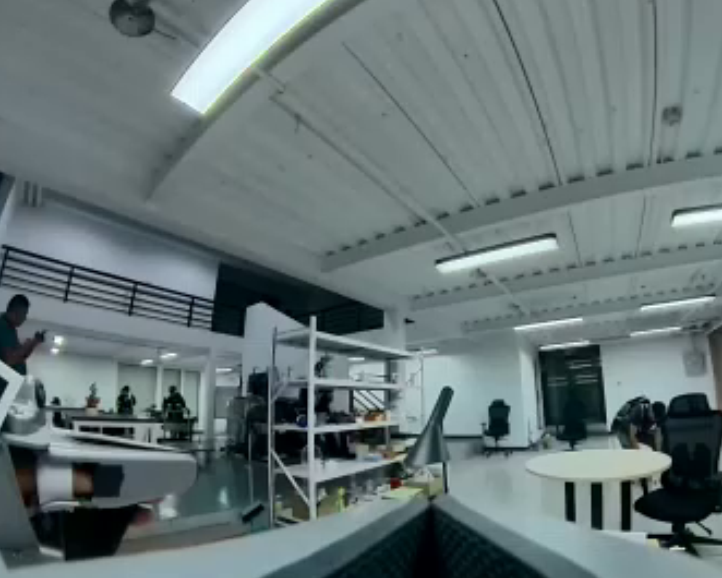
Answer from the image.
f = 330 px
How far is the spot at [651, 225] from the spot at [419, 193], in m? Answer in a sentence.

They're about 2.26 metres apart.

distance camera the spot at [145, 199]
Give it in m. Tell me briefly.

Around 2.40 metres.

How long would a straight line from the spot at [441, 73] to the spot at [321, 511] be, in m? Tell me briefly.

~3.01 metres

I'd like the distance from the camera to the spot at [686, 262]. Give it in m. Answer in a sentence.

I'd estimate 2.59 metres.

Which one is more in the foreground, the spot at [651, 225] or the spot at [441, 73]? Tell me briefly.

The spot at [441, 73], it seems.

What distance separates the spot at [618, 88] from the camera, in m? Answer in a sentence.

The depth is 1.34 metres.

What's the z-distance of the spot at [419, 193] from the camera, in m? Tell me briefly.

Depth: 2.51 metres.

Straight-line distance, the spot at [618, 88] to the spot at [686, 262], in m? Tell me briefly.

Straight line: 2.64 metres.

